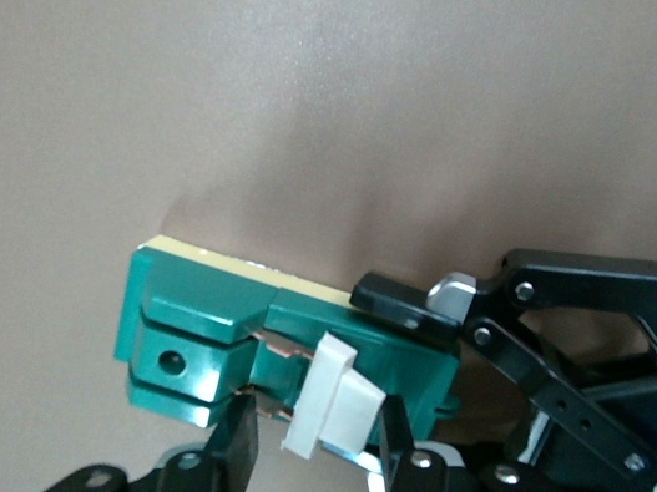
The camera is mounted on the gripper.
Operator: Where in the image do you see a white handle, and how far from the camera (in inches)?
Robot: [333, 396], 5.8 inches
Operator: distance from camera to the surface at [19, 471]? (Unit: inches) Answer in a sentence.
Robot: It's roughly 8.7 inches from the lens.
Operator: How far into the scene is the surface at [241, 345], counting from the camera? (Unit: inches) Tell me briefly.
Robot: Maybe 6.0 inches.
